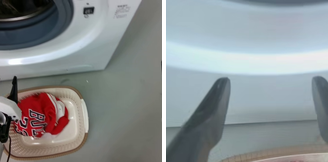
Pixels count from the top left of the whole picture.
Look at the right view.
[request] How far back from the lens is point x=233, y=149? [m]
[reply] ~0.417 metres
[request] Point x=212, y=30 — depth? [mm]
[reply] ~203 millimetres
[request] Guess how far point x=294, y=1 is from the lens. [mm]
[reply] ~169 millimetres
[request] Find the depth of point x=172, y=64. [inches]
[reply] ~8.7 inches
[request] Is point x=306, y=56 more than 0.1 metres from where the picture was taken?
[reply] yes
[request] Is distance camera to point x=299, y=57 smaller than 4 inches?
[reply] no
